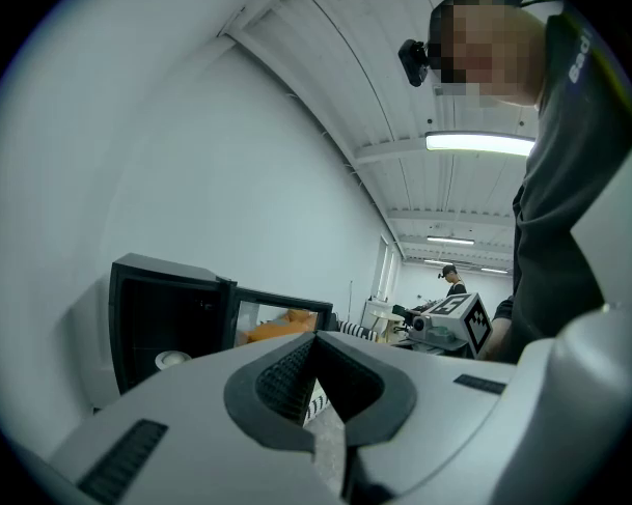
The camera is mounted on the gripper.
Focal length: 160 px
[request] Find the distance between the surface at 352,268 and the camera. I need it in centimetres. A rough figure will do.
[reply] about 241 cm
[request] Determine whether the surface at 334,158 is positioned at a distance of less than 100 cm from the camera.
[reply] no
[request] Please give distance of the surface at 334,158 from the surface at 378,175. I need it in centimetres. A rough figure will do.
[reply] about 95 cm
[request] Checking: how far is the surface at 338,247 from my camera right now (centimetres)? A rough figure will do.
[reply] about 205 cm
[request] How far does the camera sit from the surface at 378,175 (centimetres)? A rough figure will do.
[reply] about 236 cm
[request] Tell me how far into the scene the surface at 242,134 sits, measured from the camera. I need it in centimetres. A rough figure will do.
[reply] about 91 cm
